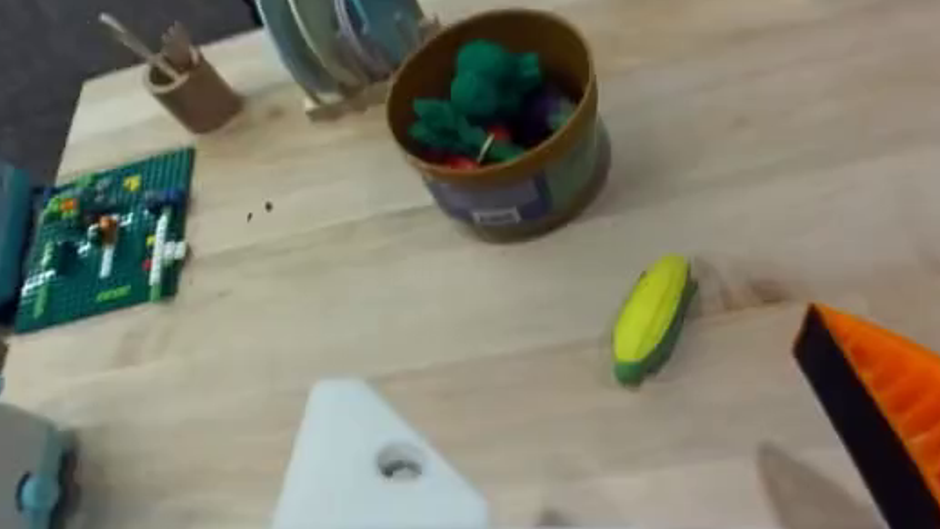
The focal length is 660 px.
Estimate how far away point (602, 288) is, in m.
0.448
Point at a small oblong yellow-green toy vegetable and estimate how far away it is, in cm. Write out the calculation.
Position in the image: (653, 311)
Edge pixels: (618, 381), (681, 256)
Size in the image = sqrt((681 - 618)^2 + (381 - 256)^2) = 140 px
Real size: about 9.0 cm
Depth = focal length * real size / size in the image = 660 * 9.0 / 140 = 42.4 cm
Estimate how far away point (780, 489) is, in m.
0.366
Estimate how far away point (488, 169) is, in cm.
39.2
